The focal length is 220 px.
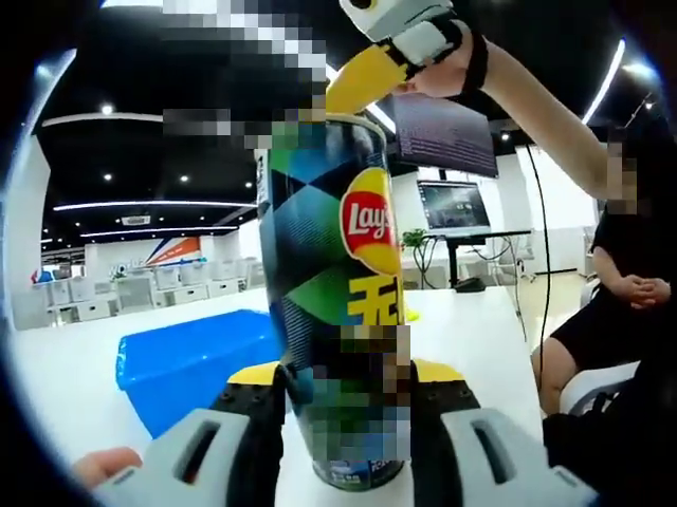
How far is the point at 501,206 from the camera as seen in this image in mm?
3445

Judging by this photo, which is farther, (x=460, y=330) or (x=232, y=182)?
(x=232, y=182)

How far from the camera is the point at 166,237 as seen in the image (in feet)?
17.13

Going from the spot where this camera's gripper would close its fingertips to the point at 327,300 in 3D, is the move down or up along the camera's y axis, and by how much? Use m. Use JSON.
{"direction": "up", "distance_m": 0.036}

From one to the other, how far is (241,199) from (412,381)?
5857mm

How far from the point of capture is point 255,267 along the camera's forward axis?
8.686ft

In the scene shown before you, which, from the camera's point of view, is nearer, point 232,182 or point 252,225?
point 232,182

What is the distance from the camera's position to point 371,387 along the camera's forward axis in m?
0.08

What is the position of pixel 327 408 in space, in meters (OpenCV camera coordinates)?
(-0.008, 0.061, 0.075)

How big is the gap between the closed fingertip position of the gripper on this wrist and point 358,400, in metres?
0.05

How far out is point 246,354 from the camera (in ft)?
0.59

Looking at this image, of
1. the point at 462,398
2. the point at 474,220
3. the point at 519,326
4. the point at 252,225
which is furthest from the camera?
the point at 252,225

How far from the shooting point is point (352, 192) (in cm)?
7.6

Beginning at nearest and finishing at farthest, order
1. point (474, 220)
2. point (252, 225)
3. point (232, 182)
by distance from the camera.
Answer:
1. point (474, 220)
2. point (232, 182)
3. point (252, 225)

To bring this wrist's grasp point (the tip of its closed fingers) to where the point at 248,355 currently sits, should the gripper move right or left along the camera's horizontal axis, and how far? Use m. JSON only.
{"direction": "left", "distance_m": 0.090}

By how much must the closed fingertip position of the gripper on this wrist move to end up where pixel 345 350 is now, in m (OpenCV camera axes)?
(0.002, -0.017, -0.048)

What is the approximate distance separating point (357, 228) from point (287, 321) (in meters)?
0.04

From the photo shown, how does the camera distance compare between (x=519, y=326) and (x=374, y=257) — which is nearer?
(x=374, y=257)

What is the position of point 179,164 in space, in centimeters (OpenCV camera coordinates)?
(-295.2, -164.8, 286.4)

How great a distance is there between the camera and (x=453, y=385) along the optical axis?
7.4 centimetres

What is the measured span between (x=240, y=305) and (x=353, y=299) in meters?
0.79

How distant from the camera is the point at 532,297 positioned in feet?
7.04

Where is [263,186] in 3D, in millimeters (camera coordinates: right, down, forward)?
(-32, -28, 81)

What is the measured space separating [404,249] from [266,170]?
2.86 meters

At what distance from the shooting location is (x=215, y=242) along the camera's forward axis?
555.3 cm

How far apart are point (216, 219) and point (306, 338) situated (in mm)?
6681

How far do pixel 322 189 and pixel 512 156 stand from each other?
4948mm
